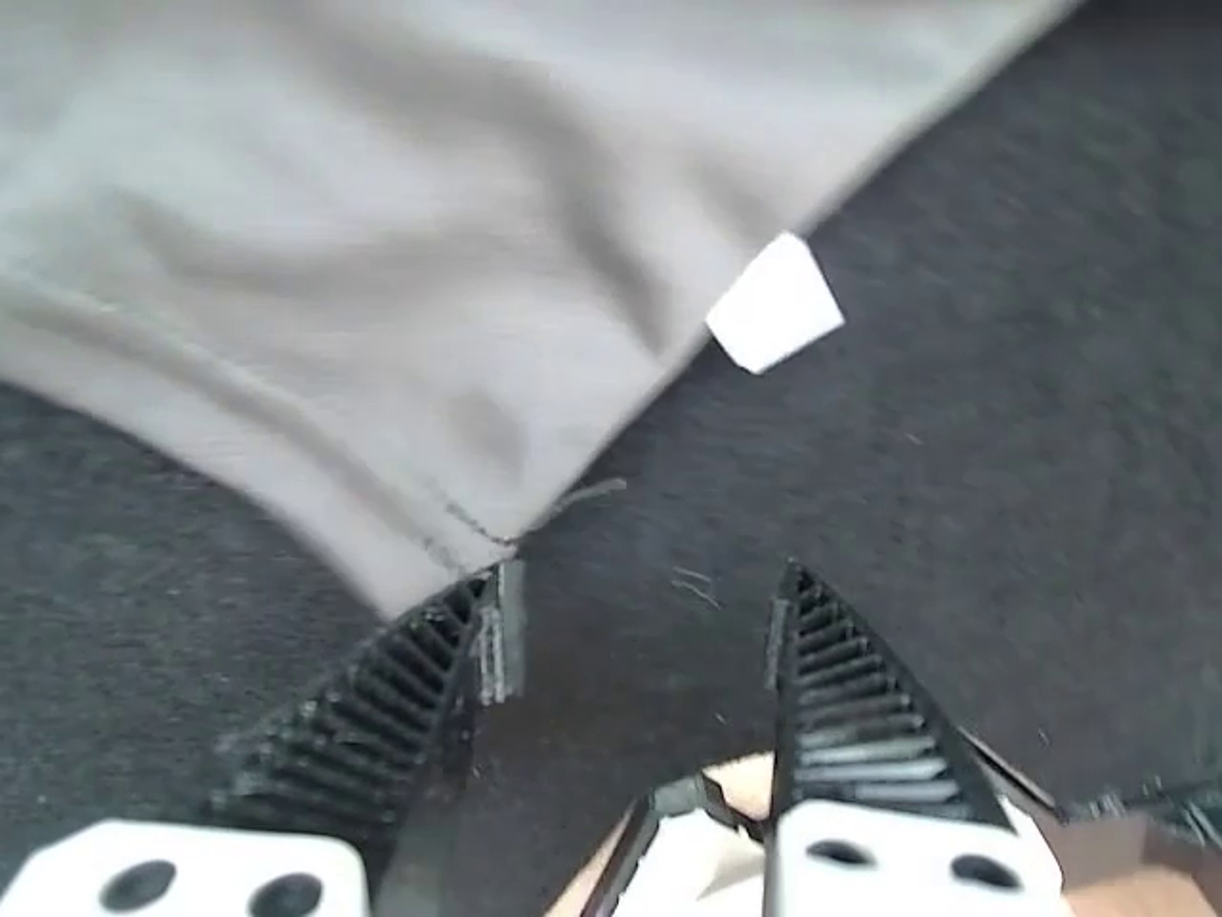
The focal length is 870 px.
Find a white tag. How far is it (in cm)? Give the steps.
Pixel: (778, 308)
Endpoints: (714, 338), (822, 273)
Span in the image = √((822 - 714)² + (338 - 273)²) = 126 px
True span ≈ 2.5 cm
Depth = focal length · true span / span in the image = 870 · 2.5 / 126 = 17.3 cm
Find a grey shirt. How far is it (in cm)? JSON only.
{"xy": [384, 230], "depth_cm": 15.3}
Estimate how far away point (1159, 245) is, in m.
0.179
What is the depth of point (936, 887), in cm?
7.1
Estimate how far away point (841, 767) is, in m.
0.086
